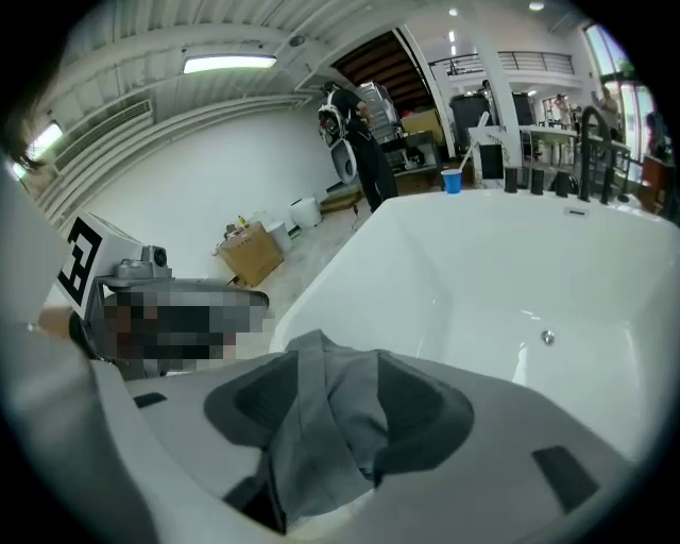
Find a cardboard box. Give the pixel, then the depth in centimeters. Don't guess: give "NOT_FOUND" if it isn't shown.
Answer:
252,252, 178.9 cm
